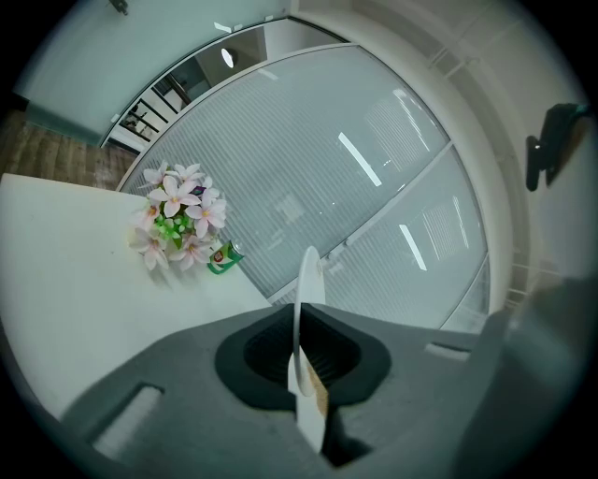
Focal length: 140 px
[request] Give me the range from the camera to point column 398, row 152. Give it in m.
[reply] 0.601 metres.
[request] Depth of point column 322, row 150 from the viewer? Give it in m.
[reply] 0.578 metres.
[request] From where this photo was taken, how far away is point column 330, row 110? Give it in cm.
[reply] 56.4 centimetres.
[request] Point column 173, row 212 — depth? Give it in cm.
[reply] 14.8 centimetres.
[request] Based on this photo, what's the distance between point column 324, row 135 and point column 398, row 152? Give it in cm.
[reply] 41.8 centimetres.
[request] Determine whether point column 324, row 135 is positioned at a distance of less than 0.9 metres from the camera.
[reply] Yes.
